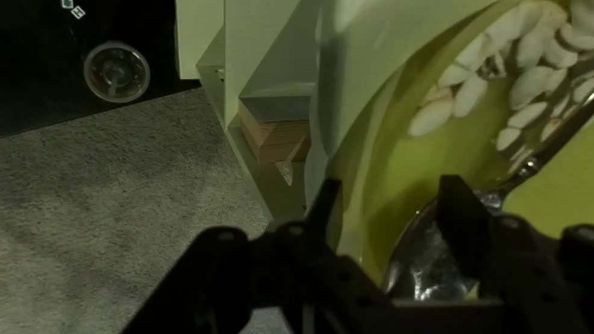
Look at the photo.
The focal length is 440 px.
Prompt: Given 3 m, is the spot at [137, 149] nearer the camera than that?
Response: yes

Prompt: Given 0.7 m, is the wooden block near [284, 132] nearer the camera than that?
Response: yes

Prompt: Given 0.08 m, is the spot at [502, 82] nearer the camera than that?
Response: no

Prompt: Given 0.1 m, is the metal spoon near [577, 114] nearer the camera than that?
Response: no

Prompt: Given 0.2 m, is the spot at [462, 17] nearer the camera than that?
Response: yes

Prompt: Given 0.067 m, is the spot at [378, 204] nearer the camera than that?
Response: no

